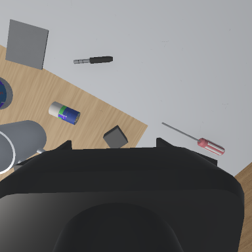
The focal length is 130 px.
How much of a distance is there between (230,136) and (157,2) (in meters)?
0.281

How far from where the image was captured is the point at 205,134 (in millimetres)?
271

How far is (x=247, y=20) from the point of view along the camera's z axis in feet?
0.797

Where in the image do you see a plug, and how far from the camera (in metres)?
[94,60], 0.219 metres

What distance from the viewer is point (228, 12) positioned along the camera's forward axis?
0.238 m

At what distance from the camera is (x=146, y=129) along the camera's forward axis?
25.9 centimetres

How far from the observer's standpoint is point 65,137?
0.246 m

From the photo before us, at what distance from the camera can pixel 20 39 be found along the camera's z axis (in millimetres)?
206

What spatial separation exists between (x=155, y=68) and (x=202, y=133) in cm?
15.6

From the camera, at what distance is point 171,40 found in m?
0.236

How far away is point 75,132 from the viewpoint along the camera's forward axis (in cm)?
24.6

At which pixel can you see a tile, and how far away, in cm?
(26, 44), 20.9 cm

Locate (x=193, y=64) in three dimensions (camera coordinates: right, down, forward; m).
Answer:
(0.120, -0.111, 0.247)

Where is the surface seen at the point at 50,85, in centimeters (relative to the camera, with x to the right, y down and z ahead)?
(-14.6, -7.7, 22.7)

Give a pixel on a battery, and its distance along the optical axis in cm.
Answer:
(64, 113), 21.3 cm

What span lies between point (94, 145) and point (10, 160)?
0.149 m

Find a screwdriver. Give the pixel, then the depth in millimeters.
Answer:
(204, 143), 255 millimeters

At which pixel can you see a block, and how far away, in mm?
(115, 138), 222 mm
